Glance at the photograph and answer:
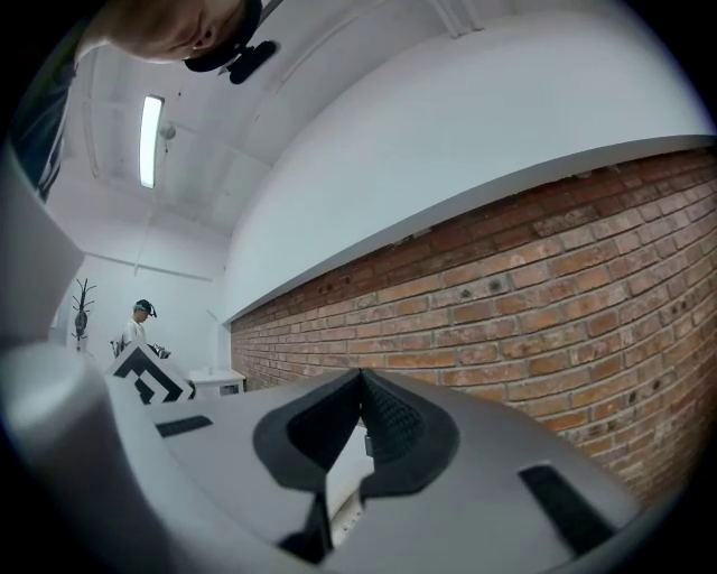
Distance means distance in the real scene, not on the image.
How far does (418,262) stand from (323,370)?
654 millimetres

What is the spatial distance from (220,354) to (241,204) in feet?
7.793

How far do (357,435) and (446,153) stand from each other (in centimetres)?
99.3

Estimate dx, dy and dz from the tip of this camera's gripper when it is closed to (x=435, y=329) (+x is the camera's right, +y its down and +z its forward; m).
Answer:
(0.238, 0.076, 0.380)

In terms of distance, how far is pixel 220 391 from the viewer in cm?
163.5

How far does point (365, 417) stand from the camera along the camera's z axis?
0.096 metres

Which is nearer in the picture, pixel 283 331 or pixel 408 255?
pixel 408 255

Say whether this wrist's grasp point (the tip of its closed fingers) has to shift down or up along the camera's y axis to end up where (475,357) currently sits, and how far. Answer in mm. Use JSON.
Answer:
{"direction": "down", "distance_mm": 141}

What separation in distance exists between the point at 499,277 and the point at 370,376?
1.598 ft

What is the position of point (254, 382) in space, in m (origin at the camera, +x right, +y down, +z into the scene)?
(-1.009, 0.922, 1.350)

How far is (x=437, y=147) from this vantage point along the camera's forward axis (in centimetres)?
41.1

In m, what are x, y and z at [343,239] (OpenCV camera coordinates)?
(-0.060, -0.175, 0.606)

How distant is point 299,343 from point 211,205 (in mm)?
2896

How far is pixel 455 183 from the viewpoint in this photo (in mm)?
369

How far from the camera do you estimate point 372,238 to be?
0.543 m

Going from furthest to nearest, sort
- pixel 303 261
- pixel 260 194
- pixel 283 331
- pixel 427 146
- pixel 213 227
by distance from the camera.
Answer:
pixel 213 227, pixel 260 194, pixel 283 331, pixel 303 261, pixel 427 146

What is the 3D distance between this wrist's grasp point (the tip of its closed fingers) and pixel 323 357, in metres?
0.756

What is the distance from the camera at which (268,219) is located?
1.277 meters

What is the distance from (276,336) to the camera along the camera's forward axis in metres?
1.136

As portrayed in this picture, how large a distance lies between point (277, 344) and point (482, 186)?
53.85 inches

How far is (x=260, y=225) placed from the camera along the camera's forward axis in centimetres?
140.3

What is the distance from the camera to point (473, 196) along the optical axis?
37.0 centimetres

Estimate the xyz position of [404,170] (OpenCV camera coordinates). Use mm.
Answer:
(146, -376, 476)

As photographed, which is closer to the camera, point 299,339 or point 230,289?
point 299,339

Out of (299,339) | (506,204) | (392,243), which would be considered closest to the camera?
(506,204)

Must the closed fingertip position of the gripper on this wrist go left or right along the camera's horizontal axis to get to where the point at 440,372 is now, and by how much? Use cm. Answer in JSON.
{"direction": "right", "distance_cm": 25.0}
